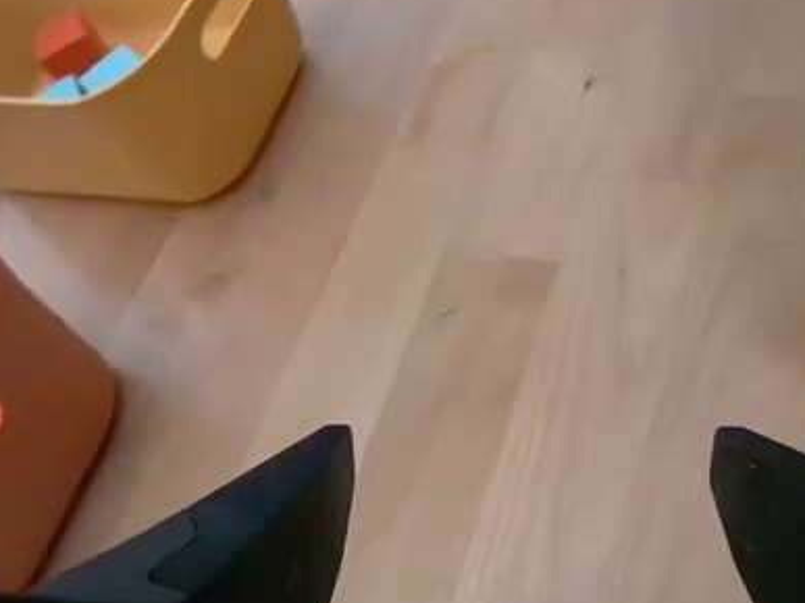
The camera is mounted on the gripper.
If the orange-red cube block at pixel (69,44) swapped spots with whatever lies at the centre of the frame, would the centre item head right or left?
Left
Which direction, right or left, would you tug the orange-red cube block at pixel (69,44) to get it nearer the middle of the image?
Right
